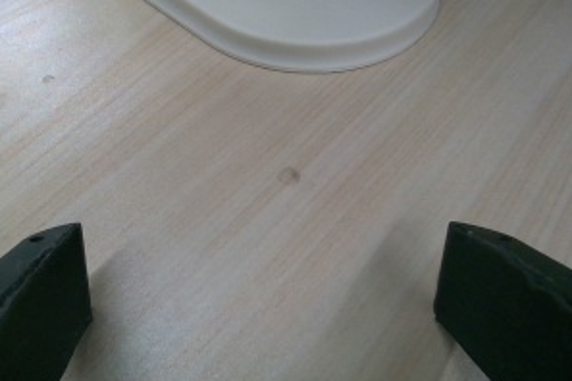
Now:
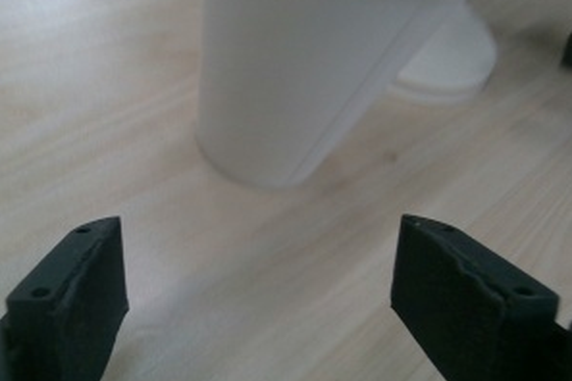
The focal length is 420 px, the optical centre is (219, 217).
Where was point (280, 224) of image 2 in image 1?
[112, 347]
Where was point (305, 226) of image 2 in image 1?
[154, 338]
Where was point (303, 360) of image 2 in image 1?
out of view
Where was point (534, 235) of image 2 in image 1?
[542, 243]
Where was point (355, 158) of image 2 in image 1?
[234, 194]
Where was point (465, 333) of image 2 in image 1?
on the gripper
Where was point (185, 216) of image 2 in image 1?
out of view
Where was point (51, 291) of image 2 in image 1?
on the gripper
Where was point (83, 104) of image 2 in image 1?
out of view
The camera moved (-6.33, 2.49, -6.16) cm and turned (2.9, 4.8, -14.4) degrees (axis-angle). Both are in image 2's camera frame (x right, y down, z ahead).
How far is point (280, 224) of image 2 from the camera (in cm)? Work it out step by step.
Match in image 1: (112, 347)
Lens distortion: small
Corrected for the turn = (112, 347) rotated by (-2.9, -4.8, 14.4) degrees = (39, 338)
Shift in x = 39 − 280 = -241 px
Pixels from centre = 39 − 219 = -180 px
Depth = (focal length × move right − pixels from centre × move ahead) ÷ shift = (420 × (-6.33) − (-180) × (-6.16)) ÷ (-241) = (-2658.6 − 1108.8) ÷ (-241) = -3767.4 ÷ (-241) = 15.6 cm
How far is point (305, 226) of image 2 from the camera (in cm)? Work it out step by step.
Match in image 1: (154, 338)
Lens distortion: small
Corrected for the turn = (154, 338) rotated by (-2.9, -4.8, 14.4) degrees = (84, 339)
Shift in x = 84 − 305 = -221 px
Pixels from centre = 84 − 219 = -135 px
Depth = (focal length × move right − pixels from centre × move ahead) ÷ shift = (420 × (-6.33) − (-135) × (-6.16)) ÷ (-221) = (-2658.6 − 831.6) ÷ (-221) = -3490.2 ÷ (-221) = 15.8 cm
